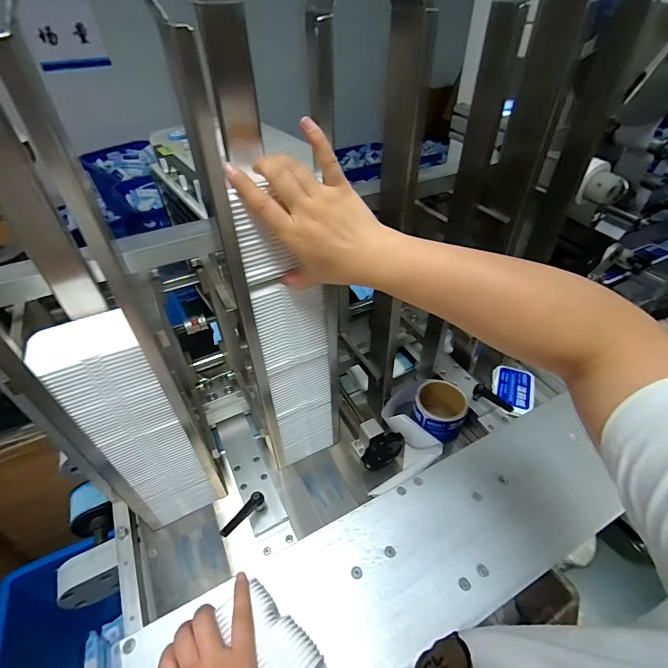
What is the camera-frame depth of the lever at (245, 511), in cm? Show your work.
Edge pixels: (262, 493), (224, 538)
Physical span parallel to the image plane ≈ 7.7 cm
Span in pixels = √((262 - 224)² + (538 - 493)²) = 59 px
Focal length ≈ 380 px
Distance from the camera = focal length · physical span / span in pixels = 380 · 7.7 / 59 = 49.6 cm
